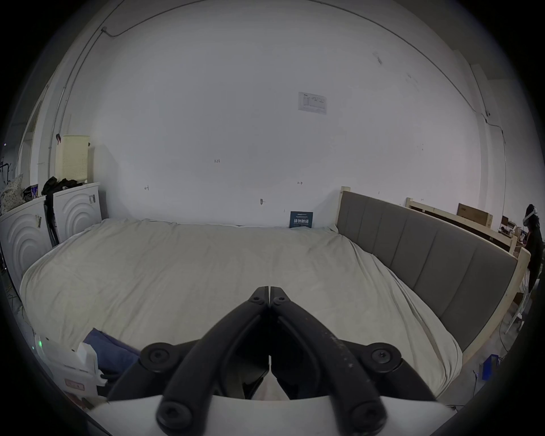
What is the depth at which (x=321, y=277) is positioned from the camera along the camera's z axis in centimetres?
57.1

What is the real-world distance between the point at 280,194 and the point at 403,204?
1253mm

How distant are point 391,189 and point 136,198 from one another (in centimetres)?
228.9

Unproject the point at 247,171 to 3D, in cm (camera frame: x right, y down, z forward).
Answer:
(-17.8, -33.6, 109.9)

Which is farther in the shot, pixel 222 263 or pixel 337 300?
pixel 222 263

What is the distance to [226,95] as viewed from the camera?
0.929 metres

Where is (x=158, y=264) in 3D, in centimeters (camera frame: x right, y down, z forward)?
(-48.0, 19.2, 55.1)

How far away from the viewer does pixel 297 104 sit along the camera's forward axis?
984 millimetres

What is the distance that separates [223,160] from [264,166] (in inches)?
11.82

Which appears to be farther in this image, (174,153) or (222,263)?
(174,153)

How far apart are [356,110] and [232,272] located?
143.8cm

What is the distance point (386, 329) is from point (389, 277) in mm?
240

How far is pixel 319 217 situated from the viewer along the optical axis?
1.226m

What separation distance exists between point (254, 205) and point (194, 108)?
891mm

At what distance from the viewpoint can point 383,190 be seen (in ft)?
3.943

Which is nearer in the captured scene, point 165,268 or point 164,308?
point 164,308

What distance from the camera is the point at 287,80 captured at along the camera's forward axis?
92.1 centimetres

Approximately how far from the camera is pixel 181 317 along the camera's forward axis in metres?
0.344

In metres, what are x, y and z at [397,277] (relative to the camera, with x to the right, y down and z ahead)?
(0.488, 0.230, 0.481)

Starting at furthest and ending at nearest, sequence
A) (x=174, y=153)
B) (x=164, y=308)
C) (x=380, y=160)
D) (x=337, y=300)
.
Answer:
(x=380, y=160) > (x=174, y=153) > (x=337, y=300) > (x=164, y=308)

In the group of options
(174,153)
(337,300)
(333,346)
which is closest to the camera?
(333,346)

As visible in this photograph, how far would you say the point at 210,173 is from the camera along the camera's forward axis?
3.546 feet

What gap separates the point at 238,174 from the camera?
1.101 meters
